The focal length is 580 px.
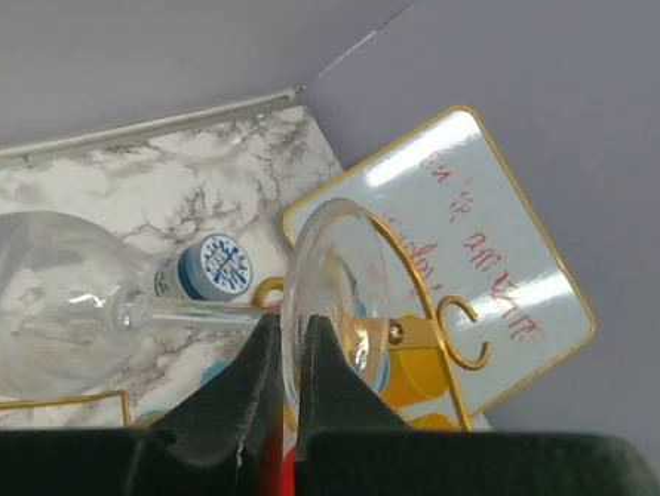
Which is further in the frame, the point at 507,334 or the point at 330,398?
the point at 507,334

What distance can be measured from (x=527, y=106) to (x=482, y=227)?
0.206 metres

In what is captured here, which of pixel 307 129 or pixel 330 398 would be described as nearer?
pixel 330 398

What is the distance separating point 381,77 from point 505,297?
384mm

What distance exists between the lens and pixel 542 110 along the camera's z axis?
0.806 m

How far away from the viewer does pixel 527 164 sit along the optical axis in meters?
0.839

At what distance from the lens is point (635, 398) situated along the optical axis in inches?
34.68

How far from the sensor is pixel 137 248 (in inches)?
22.13

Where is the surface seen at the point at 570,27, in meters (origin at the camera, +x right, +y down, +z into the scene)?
(0.312, -0.286, 0.755)

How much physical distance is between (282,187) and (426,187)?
0.193m

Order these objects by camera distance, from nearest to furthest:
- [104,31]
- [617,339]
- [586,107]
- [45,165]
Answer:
1. [104,31]
2. [45,165]
3. [586,107]
4. [617,339]

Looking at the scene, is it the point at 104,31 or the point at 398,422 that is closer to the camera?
the point at 398,422

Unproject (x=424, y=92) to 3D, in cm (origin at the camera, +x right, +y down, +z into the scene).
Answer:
(14.1, -23.1, 87.1)

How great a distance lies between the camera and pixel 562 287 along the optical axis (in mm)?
748

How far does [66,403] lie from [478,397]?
0.500 m

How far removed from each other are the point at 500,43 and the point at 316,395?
806 millimetres

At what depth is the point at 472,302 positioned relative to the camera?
0.738m

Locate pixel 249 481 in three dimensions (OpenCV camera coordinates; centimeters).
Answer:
(-0.9, 2.6, 6.4)

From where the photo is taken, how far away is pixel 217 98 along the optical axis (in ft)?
2.419

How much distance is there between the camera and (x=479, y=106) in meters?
0.841

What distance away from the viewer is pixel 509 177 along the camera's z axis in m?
0.735

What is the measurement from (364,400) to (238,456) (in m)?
0.031

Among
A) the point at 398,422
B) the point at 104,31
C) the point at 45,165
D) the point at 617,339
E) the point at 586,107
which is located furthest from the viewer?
the point at 617,339
